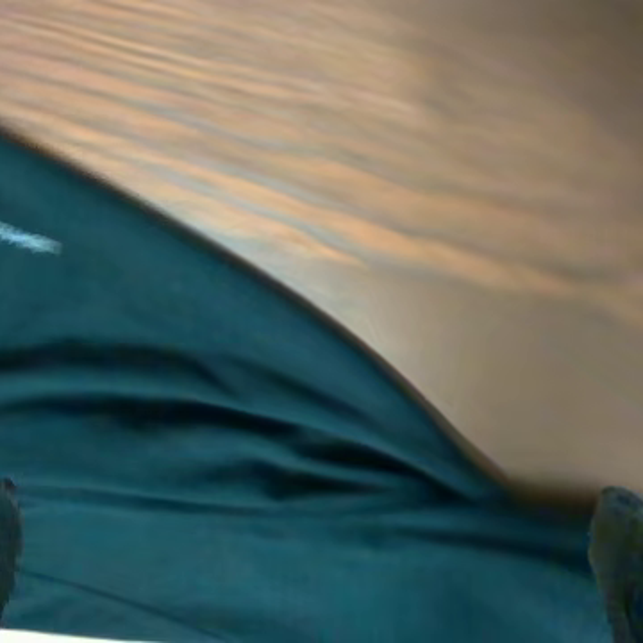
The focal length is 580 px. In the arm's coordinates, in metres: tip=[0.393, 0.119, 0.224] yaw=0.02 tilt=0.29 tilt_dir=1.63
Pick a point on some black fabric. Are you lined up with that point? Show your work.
Black fabric: at (261, 508)
Where the gripper would land: (312, 324)
Error right in the picture ~ -0.028 m
Error up in the picture ~ -0.103 m
Picture right, in the arm's axes = (cos(yaw), sin(yaw)) = (cos(0.02), sin(0.02)) = (1.000, 0.020)
Picture up, in the arm's axes = (-sin(yaw), cos(yaw)) = (-0.020, 1.000)
Move = error right * picture right + error up * picture up = -0.028 * (1.000, 0.020) + (-0.103) * (-0.020, 1.000) = (-0.026, -0.104) m
Target = tip + move = (0.393, 0.119) + (-0.026, -0.104) = (0.367, 0.015) m
Length of the move = sqrt((-0.026)**2 + (-0.104)**2) = 0.107 m
Lined up (within 0.02 m)? 0.107 >= 0.02, so no
